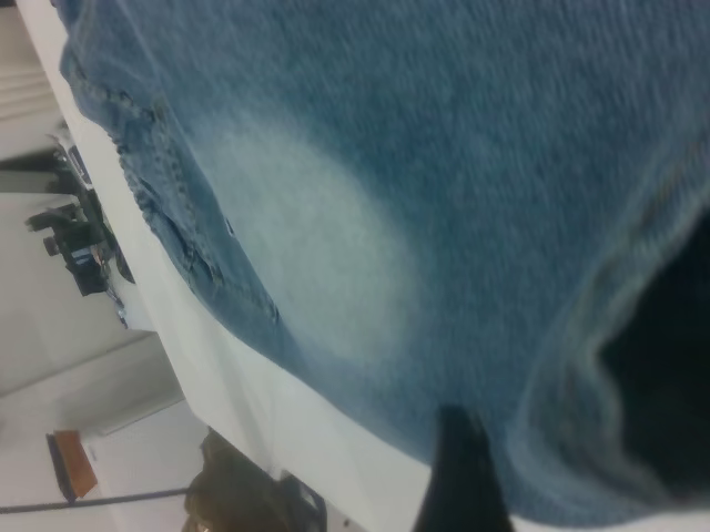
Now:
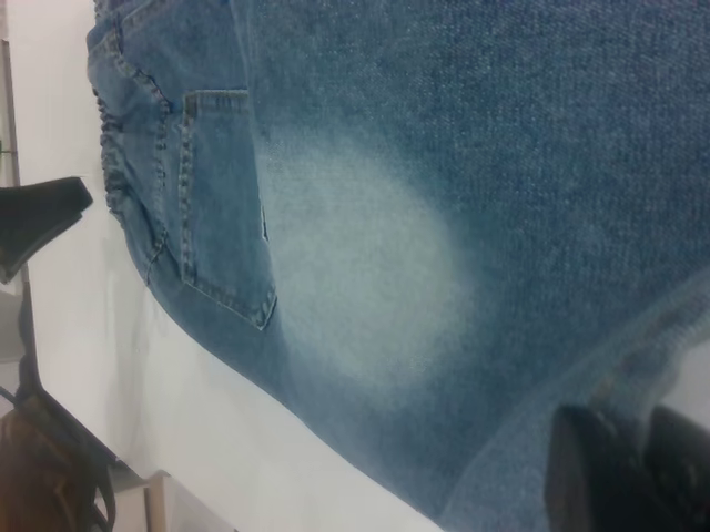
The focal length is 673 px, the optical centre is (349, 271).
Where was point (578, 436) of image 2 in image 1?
on the gripper
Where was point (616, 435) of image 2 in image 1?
on the gripper
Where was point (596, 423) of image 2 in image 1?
on the gripper
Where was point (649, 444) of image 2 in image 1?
on the gripper
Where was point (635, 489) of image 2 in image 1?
on the gripper
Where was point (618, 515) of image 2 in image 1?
on the gripper
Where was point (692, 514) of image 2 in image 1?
on the gripper
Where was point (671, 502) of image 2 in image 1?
on the gripper
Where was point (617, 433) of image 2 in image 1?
on the gripper
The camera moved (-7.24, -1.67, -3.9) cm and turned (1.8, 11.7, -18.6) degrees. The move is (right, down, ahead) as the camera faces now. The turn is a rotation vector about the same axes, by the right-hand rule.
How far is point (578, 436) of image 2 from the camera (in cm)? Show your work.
Match in image 1: it moves with the camera, so can't triangulate
Depth by eye ≈ 11.1 cm
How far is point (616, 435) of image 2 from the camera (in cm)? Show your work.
Match in image 1: it moves with the camera, so can't triangulate
Depth by eye ≈ 11.1 cm
